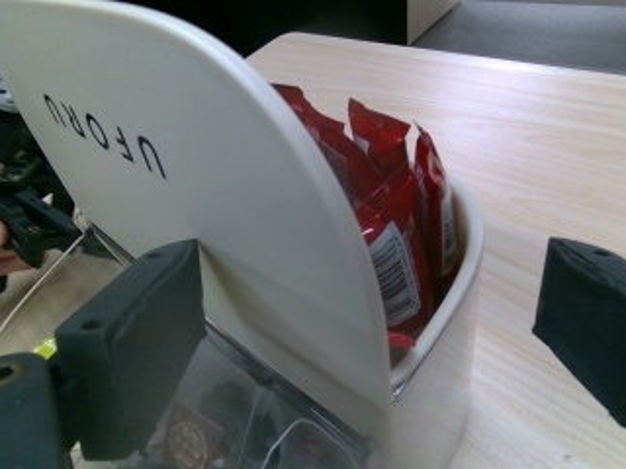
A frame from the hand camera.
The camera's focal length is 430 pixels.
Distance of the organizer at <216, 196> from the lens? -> Approximately 7.9 cm
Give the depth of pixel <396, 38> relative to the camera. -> Approximately 139.4 cm
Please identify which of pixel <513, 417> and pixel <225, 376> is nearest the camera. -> Pixel <225, 376>
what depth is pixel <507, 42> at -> Approximately 161.9 cm
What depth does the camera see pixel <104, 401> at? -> Approximately 6.4 cm
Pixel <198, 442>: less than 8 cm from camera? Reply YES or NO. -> NO
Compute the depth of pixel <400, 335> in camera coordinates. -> Approximately 9.8 cm
